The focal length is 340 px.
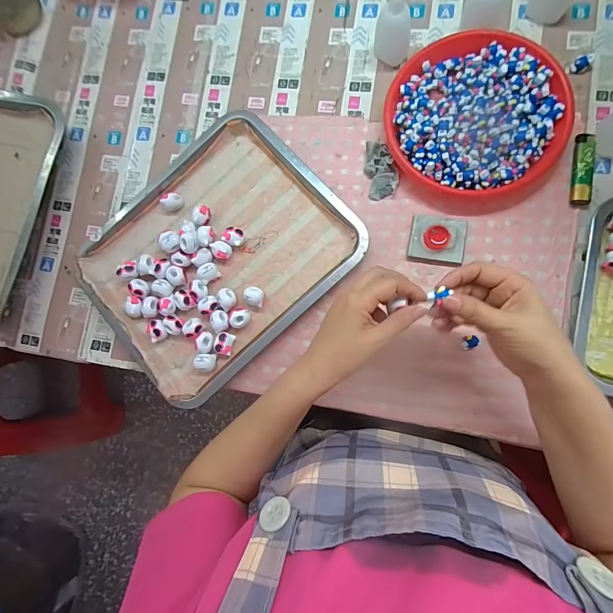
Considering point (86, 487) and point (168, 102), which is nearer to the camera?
point (168, 102)

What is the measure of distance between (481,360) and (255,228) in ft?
1.012

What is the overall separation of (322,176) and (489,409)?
1.095ft

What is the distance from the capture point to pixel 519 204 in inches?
15.47

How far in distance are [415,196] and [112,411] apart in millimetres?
1148

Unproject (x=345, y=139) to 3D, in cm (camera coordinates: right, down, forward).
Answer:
(4.9, -21.0, 43.1)

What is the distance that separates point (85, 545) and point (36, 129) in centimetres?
130.7

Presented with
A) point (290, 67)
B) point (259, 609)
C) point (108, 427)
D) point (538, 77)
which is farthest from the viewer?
point (108, 427)

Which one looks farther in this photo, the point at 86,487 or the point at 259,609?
the point at 86,487

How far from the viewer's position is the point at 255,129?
0.425m

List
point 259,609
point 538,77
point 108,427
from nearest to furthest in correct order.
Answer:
point 259,609 < point 538,77 < point 108,427

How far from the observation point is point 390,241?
16.21 inches

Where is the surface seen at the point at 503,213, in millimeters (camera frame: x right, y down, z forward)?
(227, -108, 394)

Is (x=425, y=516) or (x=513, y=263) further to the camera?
(x=513, y=263)

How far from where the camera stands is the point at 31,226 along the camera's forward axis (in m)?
0.428

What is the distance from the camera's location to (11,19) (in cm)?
43.5

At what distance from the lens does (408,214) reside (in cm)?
41.0

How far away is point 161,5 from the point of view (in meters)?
0.472

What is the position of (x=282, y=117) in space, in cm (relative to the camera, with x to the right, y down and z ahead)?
(-3.1, -24.5, 44.1)

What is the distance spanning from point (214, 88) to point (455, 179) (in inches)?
13.14

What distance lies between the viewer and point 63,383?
120.3cm

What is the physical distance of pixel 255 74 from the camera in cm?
45.3

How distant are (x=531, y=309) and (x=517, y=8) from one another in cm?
39.5
